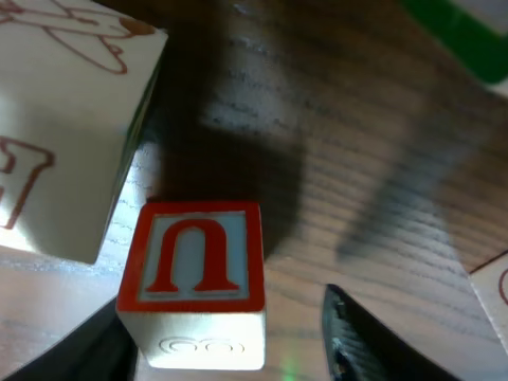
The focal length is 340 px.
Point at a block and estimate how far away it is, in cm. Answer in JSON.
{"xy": [189, 306], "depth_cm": 6.7}
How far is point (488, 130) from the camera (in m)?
0.07
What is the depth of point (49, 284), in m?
0.12
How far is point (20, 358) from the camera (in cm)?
17.4
